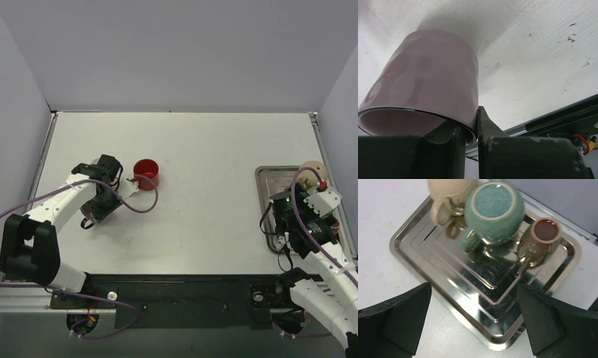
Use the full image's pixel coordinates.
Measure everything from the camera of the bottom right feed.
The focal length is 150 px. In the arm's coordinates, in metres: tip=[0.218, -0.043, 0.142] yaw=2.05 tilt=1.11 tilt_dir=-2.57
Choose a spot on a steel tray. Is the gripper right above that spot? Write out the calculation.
Steel tray: pixel (444, 291)
Spot straight below the gripper: (488, 294)
Gap right in the image ≈ -0.091 m
Gap up in the image ≈ 0.007 m
Image right, in the arm's axes = (cos(yaw), sin(yaw)) = (cos(2.05), sin(2.05)) = (-0.461, 0.887)
Image up, in the arm's axes = (-sin(yaw), cos(yaw)) = (-0.887, -0.461)
Move = gap right × image right + gap up × image up = -0.091 × (-0.461, 0.887) + 0.007 × (-0.887, -0.461) = (0.036, -0.084) m
New position = tip + move = (0.218, -0.043) + (0.036, -0.084) = (0.254, -0.127) m
Distance to move = √(0.036² + (-0.084)²) = 0.091 m
Lined up (within 0.02 m)? 0.091 ≥ 0.02, so no
